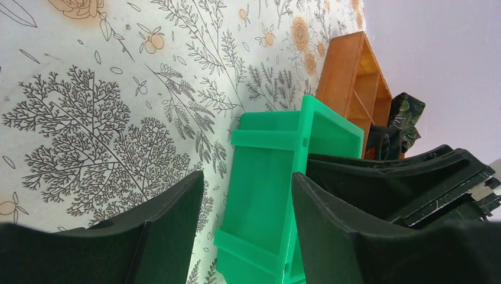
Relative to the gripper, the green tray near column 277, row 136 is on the right.
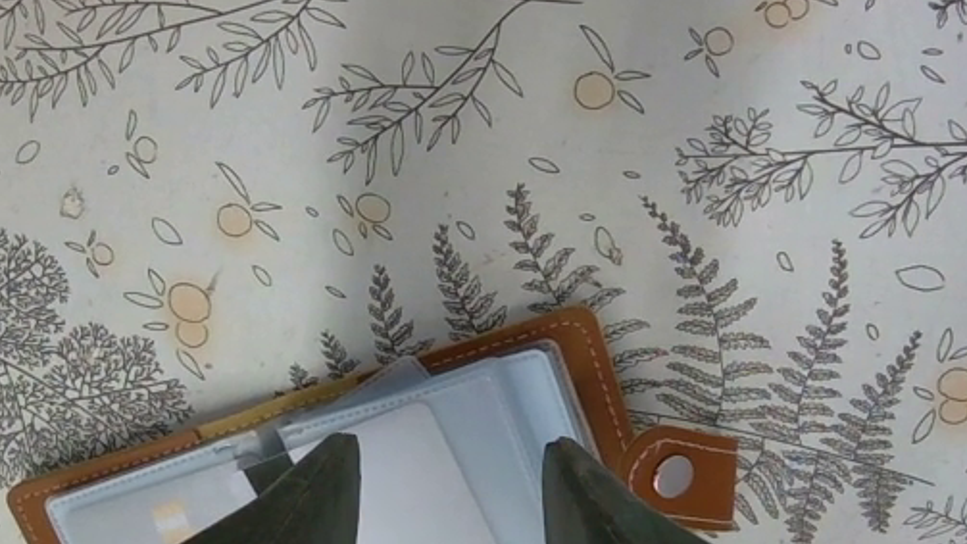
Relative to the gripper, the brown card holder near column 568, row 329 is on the right.
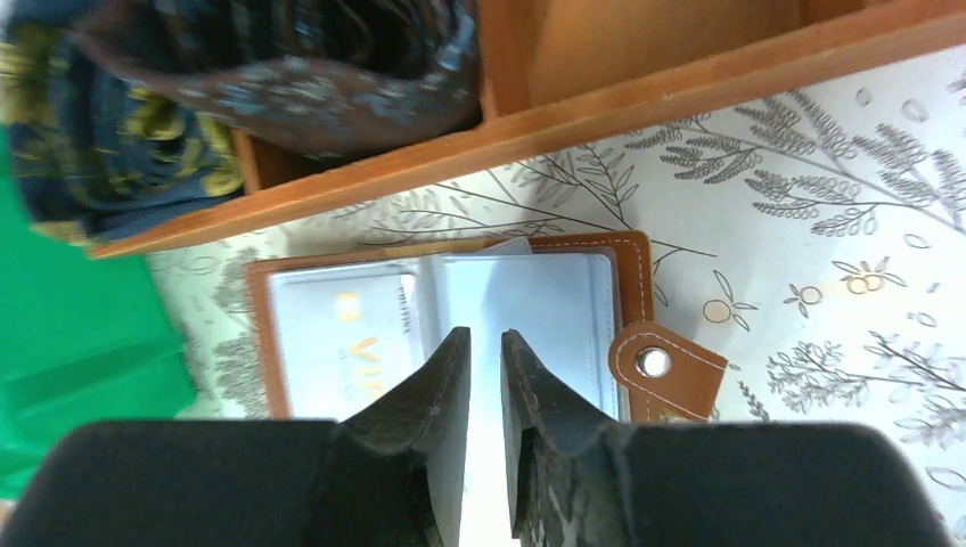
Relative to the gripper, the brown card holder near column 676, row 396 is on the right.
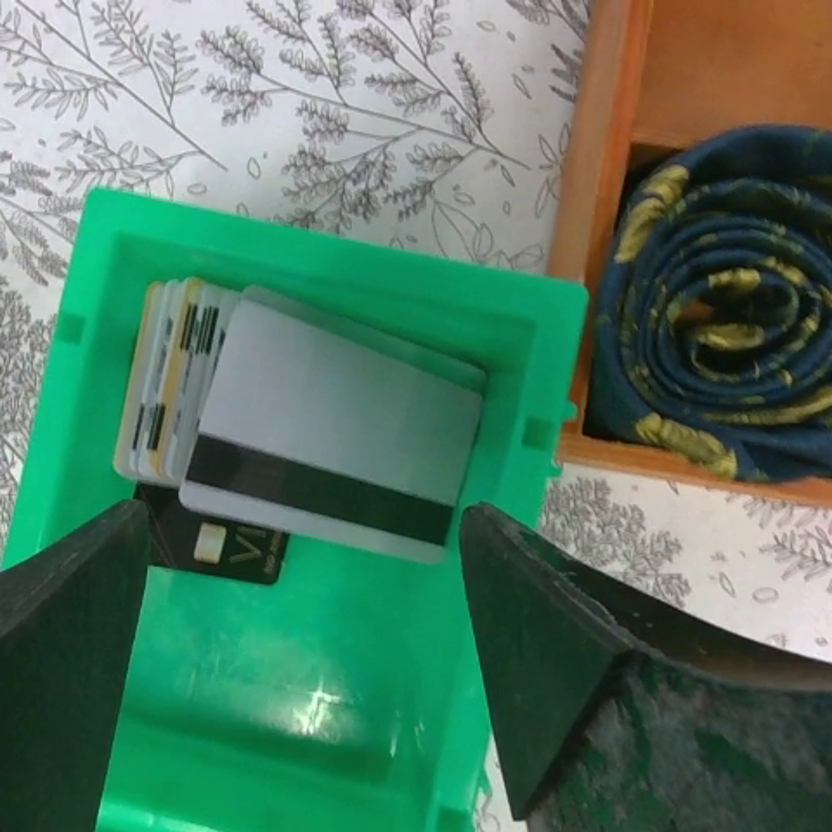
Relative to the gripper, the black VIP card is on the left.
